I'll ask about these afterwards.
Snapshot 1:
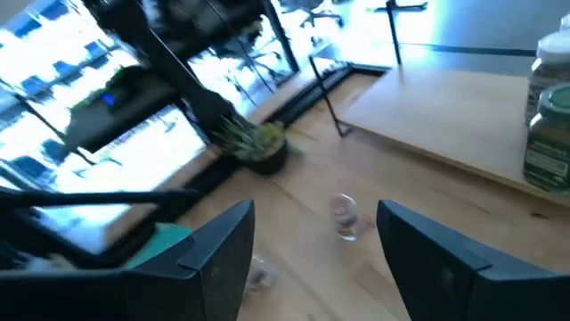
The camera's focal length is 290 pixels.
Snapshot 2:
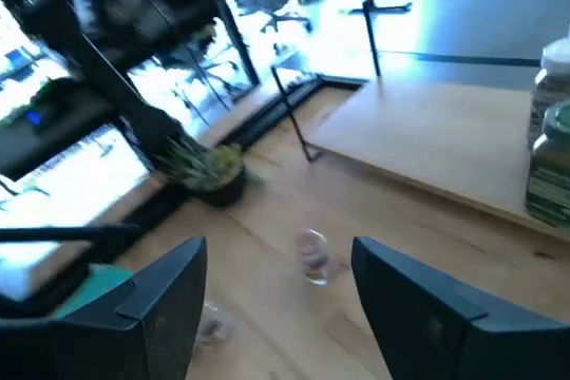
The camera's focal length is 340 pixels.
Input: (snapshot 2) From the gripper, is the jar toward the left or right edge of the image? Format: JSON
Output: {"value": "right"}
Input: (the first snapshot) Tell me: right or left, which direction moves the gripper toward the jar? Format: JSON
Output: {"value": "right"}
